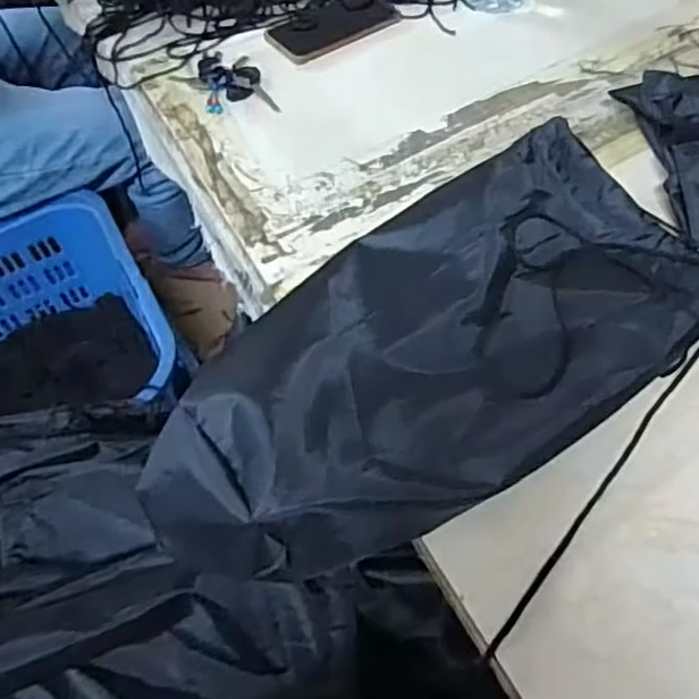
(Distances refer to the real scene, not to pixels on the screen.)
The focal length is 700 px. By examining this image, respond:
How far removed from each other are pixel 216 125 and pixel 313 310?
309 millimetres

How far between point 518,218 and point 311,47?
367 mm

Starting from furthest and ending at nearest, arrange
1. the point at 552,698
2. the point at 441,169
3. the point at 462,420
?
the point at 441,169 > the point at 462,420 > the point at 552,698

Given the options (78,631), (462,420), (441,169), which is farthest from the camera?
(441,169)

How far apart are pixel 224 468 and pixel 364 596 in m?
0.27

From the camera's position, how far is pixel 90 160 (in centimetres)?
102.2

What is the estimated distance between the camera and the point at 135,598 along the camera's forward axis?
1.854 ft

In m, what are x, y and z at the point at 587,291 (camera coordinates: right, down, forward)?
(0.192, -0.050, 0.545)

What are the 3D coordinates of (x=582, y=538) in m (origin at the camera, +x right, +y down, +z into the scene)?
(0.153, 0.115, 0.472)

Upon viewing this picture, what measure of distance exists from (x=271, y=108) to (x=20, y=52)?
0.62 metres

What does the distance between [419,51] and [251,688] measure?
2.065 ft

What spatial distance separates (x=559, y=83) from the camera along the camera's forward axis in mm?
707

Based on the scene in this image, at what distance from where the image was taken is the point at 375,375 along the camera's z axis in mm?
491

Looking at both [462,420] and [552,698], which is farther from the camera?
[462,420]

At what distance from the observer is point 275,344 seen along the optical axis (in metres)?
0.49

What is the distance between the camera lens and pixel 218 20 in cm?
81.7

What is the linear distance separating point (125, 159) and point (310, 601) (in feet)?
2.33

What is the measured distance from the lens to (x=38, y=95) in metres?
0.96

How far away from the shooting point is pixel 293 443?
435mm

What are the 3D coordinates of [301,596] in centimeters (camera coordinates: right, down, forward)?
(-3.5, 19.2, 63.8)

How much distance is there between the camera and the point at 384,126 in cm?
69.1

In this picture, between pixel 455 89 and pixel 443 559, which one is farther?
pixel 455 89
